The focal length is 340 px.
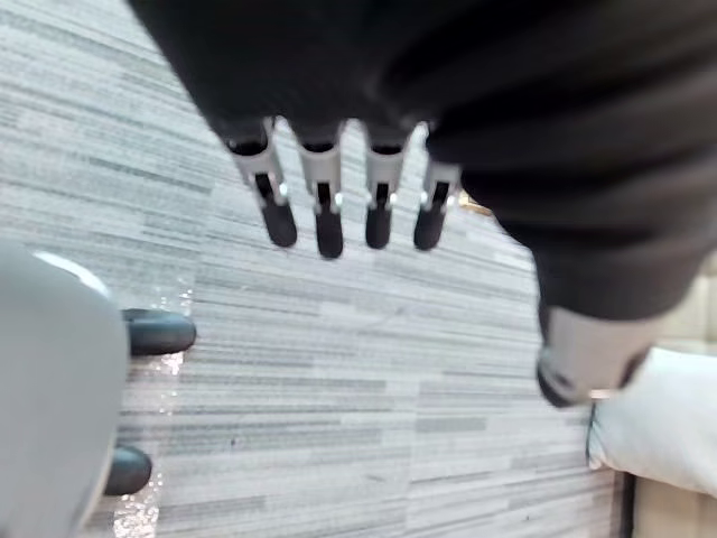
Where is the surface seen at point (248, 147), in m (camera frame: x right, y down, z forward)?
(-0.054, -0.060, 0.153)

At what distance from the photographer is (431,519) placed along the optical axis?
71.0 cm

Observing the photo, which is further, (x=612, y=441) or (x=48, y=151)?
(x=612, y=441)

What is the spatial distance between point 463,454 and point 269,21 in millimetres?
835

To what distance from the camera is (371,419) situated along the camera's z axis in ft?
2.146

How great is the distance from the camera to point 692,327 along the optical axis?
37.07 inches

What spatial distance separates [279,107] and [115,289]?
1.638 feet

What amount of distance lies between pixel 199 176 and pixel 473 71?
54.6 cm

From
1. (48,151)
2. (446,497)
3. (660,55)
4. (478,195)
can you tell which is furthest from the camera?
(446,497)

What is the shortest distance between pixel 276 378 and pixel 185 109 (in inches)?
18.38

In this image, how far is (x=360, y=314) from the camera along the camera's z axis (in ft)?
2.124

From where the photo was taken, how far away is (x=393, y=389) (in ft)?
2.218

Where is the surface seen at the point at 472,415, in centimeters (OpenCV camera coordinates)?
(23.8, 30.8, 75.9)

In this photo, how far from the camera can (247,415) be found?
55.9cm

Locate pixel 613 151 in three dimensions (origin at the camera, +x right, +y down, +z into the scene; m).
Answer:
(0.073, -0.038, 0.099)

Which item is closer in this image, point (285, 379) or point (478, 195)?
point (478, 195)

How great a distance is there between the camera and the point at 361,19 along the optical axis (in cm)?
9.5

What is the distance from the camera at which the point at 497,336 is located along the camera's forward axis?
79.1 centimetres

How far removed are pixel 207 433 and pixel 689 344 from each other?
3.889 ft

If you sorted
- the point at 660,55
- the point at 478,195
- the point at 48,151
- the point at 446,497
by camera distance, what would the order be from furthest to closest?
1. the point at 446,497
2. the point at 48,151
3. the point at 478,195
4. the point at 660,55

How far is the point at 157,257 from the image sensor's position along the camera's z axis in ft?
1.688

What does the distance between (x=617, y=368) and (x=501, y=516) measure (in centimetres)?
83.6
